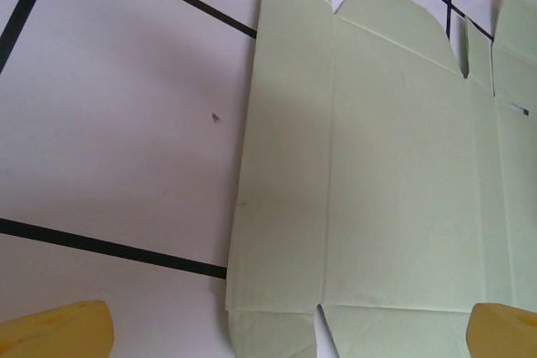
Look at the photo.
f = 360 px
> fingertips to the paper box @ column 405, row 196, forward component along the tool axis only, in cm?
9.6
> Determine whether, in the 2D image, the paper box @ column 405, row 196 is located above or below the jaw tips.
above
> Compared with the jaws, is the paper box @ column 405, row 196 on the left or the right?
right
